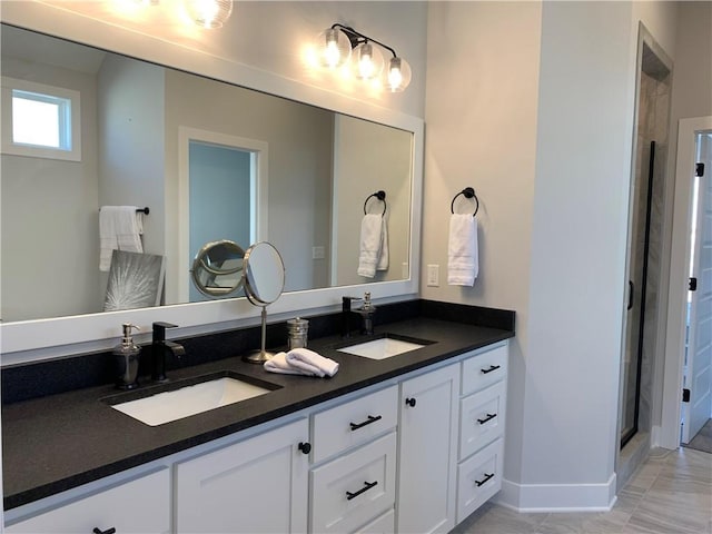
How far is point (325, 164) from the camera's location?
2383 millimetres

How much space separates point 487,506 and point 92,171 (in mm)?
2292

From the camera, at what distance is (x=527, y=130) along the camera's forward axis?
2.45 m

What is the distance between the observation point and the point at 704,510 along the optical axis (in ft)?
8.64

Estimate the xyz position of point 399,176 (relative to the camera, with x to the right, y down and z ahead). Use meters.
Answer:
(0.23, -0.47, 2.75)

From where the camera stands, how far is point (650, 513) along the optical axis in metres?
2.59

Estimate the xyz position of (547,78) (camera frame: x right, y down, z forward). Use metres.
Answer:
(0.88, -0.86, 2.42)

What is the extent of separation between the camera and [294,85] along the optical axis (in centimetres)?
212

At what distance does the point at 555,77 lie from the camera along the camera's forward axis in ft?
7.95

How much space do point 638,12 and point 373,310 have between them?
6.27 ft

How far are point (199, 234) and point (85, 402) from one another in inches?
26.8

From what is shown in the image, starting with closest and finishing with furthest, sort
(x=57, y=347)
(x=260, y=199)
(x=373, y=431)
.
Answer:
(x=57, y=347), (x=373, y=431), (x=260, y=199)

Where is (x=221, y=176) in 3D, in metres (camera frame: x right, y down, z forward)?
(-0.50, -0.34, 1.95)

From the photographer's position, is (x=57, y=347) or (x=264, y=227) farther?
(x=264, y=227)

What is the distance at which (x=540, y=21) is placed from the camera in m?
2.40

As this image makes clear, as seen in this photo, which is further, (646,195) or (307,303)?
(646,195)

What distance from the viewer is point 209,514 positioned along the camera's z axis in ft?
4.21

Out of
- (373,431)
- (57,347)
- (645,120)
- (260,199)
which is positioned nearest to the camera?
(57,347)

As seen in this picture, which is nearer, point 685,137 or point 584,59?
point 584,59

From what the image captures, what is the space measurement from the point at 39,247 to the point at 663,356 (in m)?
3.40

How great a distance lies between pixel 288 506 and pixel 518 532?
1.41 meters

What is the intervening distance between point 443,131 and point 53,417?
7.13ft

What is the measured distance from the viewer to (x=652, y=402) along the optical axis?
10.8ft
